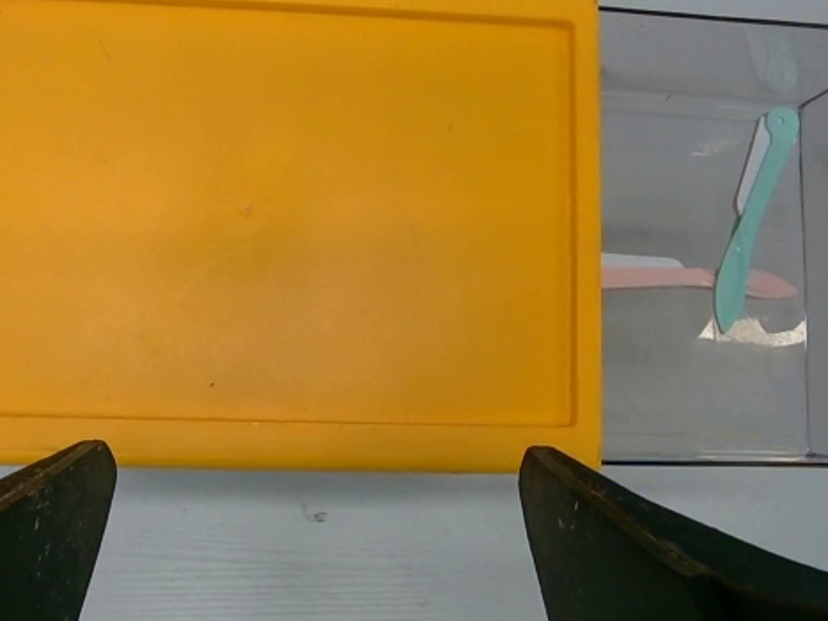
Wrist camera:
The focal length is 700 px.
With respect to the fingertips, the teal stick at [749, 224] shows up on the right side of the frame.
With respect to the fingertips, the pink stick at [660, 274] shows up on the right side of the frame.
